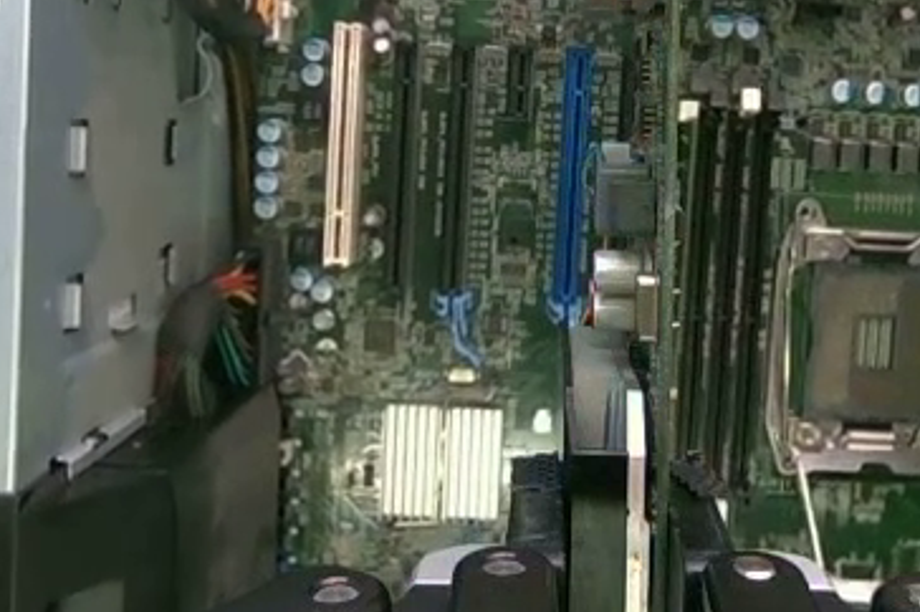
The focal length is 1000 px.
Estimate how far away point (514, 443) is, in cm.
36.6
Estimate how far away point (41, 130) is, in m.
0.224
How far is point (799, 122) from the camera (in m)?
0.364
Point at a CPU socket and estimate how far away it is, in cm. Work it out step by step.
Pixel: (873, 383)
Opposite edges: (871, 467), (880, 231)
Apparent size = sqrt((880 - 871)**2 + (467 - 231)**2) = 236 px
Actual size ~ 8.6 cm
Distance = focal length * actual size / apparent size = 1000 * 8.6 / 236 = 36.4 cm
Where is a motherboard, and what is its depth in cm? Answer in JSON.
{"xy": [888, 155], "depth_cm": 36.3}
